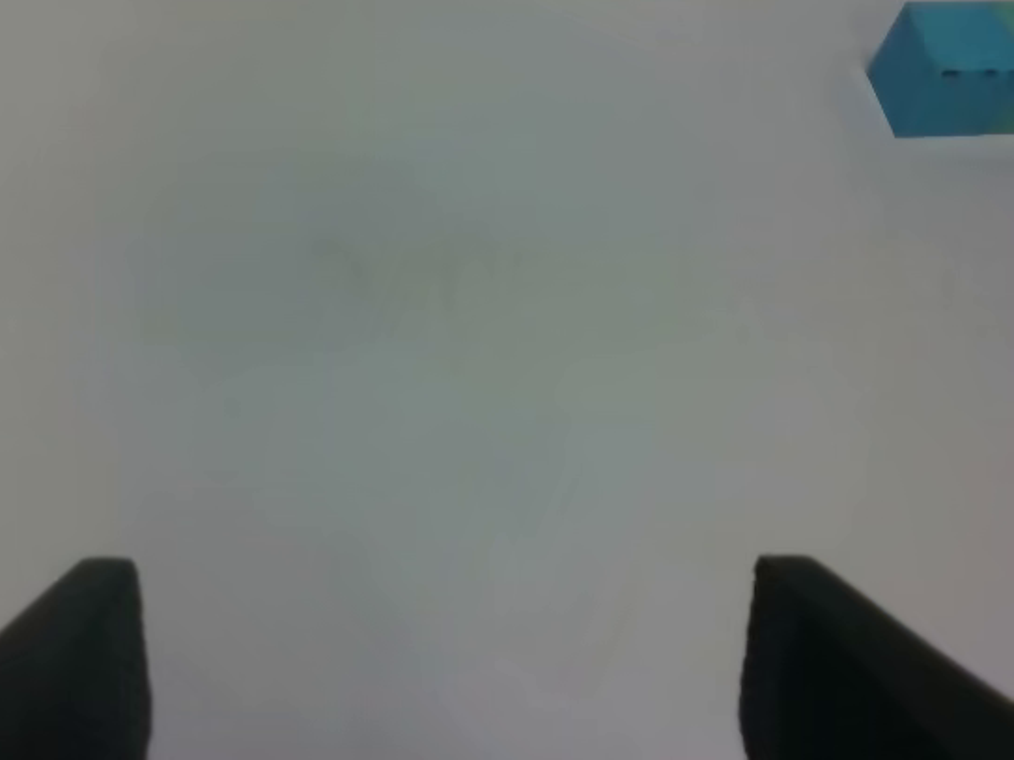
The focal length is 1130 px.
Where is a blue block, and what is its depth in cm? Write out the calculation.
Position in the image: (942, 70)
Endpoints: (941, 2), (941, 135)
Size in the image = 135 - 2 = 133 px
Physical size ≈ 5.4 cm
Depth = focal length · physical size / size in the image = 1130 · 5.4 / 133 = 45.9 cm
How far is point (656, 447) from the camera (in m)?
0.39
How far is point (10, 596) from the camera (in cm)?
35.1
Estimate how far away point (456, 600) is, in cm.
35.8
